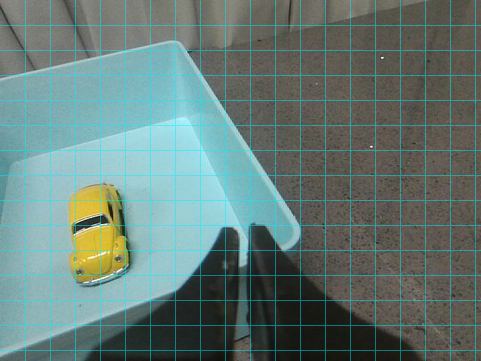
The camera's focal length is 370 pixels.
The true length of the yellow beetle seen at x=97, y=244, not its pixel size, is 89 millimetres.
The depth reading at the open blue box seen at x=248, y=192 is 289 millimetres.
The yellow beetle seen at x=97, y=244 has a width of 47 millimetres.
